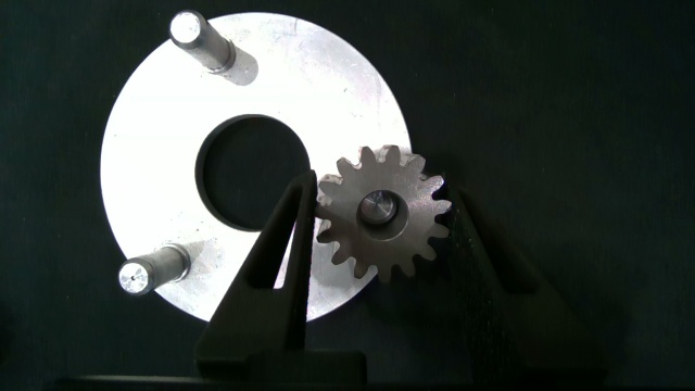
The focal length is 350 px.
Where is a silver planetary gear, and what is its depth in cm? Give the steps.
Pixel: (380, 207)
Endpoints: (378, 273), (388, 146)
Size in pixels = √((388 − 378)² + (273 − 146)²) = 127 px
Actual size ≈ 4.2 cm
Distance from the camera = focal length × actual size ÷ size in pixels = 350 × 4.2 ÷ 127 = 11.6 cm
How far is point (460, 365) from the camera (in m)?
0.158
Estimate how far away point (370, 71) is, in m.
0.143
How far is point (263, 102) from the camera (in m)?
0.146
